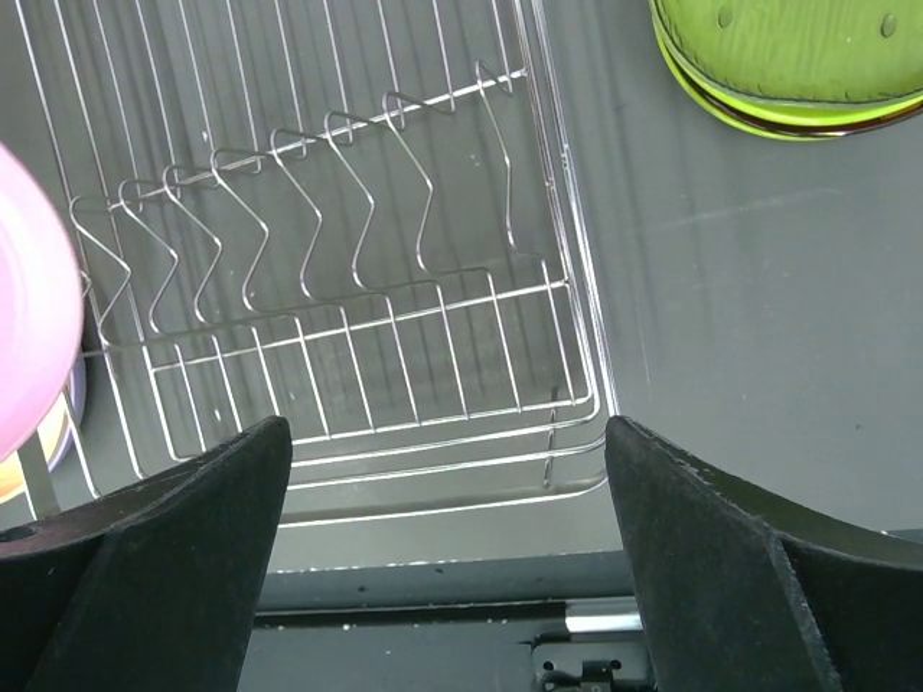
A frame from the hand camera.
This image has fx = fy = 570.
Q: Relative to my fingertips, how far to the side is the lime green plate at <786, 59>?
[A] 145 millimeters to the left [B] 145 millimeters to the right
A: B
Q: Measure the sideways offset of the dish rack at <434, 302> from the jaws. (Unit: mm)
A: 12 millimeters to the left
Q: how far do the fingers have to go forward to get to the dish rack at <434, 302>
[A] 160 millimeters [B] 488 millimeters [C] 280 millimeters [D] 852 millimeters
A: A
